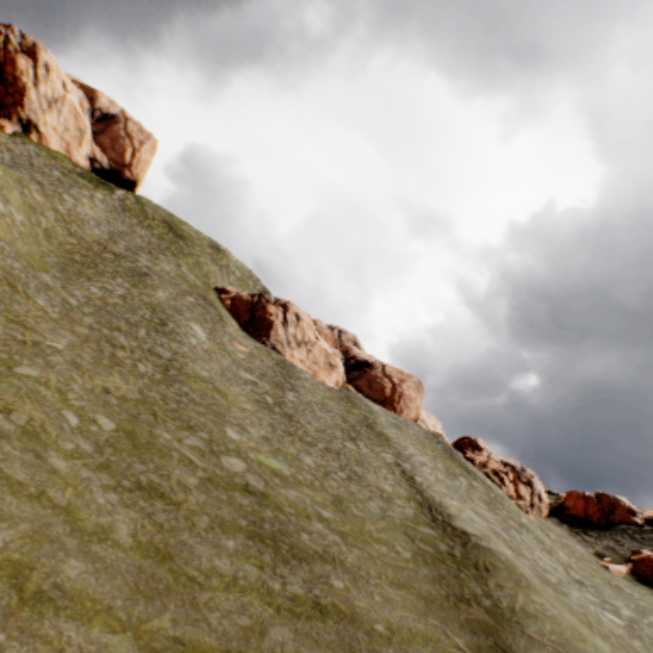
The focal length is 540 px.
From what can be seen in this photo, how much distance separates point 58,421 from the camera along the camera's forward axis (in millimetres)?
19593

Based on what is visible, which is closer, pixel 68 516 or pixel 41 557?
pixel 41 557

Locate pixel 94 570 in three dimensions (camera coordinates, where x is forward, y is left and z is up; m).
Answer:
(13.53, 5.80, -6.18)

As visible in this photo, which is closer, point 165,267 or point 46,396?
point 46,396

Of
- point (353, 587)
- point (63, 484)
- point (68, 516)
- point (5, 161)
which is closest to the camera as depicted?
point (68, 516)

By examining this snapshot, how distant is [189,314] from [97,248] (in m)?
9.98

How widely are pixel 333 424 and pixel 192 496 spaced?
19.1 metres

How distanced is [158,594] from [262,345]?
38.8 m

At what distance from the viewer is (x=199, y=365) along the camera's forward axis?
33555mm

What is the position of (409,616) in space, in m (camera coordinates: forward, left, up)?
(17.83, -2.87, -9.99)

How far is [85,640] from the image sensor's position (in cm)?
1126

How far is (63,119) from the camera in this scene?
6674 cm

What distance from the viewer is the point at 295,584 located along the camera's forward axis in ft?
56.1

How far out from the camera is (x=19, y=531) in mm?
13400

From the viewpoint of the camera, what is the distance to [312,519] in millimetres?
22375

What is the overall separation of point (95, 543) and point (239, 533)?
216 inches

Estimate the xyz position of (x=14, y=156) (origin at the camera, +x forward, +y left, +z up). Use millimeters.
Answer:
(53105, 28809, 15444)

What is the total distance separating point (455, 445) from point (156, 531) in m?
47.6

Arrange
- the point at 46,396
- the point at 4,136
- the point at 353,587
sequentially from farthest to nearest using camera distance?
the point at 4,136 > the point at 46,396 > the point at 353,587

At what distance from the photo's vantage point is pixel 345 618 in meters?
16.3

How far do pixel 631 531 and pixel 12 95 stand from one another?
264ft

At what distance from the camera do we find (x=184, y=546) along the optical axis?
16.5 metres
